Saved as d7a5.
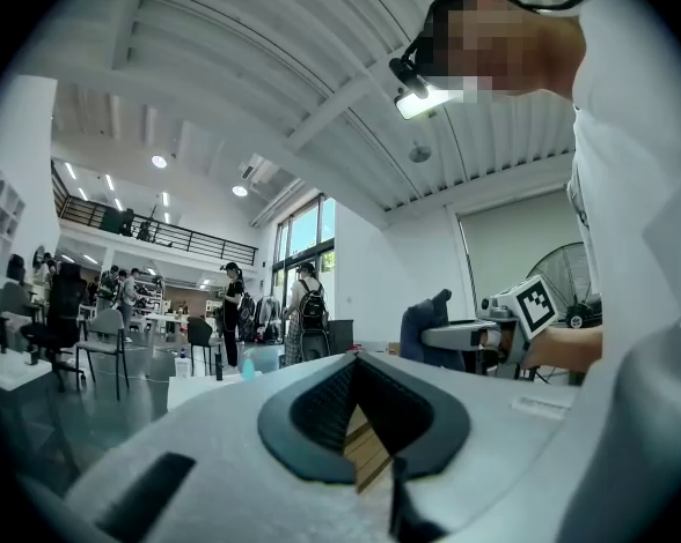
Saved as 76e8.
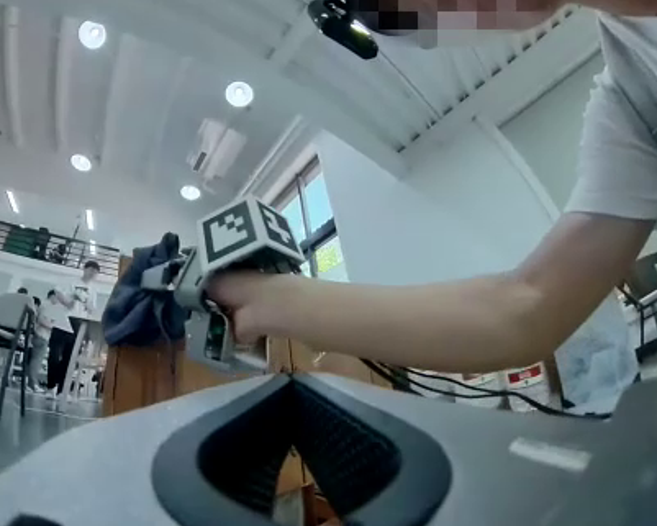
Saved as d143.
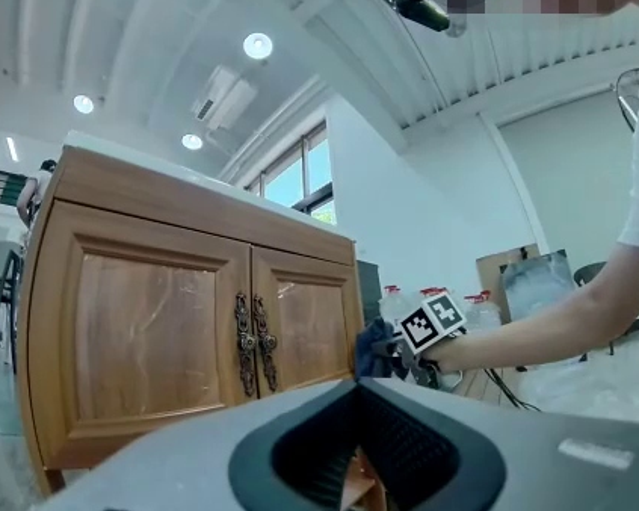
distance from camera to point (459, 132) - 2.3 m
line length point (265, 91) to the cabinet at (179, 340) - 6.0 m
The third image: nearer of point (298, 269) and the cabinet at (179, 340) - The cabinet at (179, 340)
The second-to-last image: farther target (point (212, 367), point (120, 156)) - Point (120, 156)
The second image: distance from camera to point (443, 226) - 2.6 m
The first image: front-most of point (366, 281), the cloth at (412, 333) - The cloth at (412, 333)
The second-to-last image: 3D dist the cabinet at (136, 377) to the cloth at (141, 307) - 0.1 m
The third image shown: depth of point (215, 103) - 4.7 m
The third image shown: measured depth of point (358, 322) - 0.5 m
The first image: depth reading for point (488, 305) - 0.2 m
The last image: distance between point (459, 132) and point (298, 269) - 3.0 m
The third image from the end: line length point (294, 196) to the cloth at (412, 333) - 6.2 m
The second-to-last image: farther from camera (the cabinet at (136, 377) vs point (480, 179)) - Point (480, 179)
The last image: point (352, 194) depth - 3.3 m
